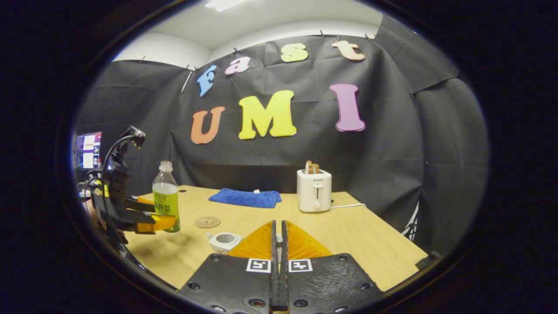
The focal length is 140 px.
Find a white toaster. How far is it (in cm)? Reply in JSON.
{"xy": [312, 183], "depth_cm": 47.7}
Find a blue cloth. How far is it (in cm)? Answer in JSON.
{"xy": [264, 199], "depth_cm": 63.1}
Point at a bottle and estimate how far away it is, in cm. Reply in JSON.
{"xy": [165, 186], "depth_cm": 21.1}
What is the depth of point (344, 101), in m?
0.601
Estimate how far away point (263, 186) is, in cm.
78.8
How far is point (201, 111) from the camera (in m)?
0.925
